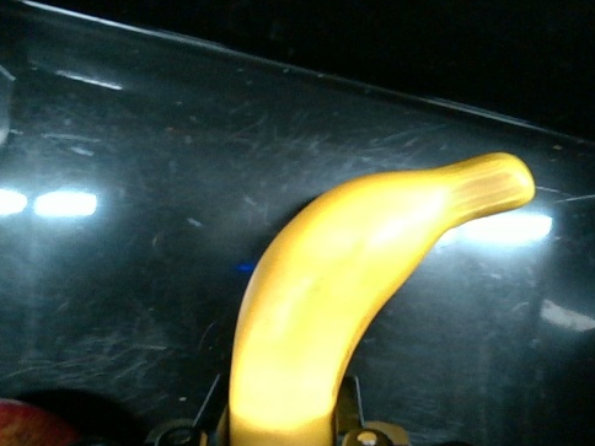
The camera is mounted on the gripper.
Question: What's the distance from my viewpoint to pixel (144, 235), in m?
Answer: 0.165 m

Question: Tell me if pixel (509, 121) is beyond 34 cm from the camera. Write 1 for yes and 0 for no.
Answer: 0

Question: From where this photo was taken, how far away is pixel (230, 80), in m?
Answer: 0.171 m

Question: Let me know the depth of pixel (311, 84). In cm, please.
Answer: 17.2 cm

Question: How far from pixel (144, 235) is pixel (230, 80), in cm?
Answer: 6.2 cm

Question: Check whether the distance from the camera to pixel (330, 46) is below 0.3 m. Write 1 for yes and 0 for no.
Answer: 1

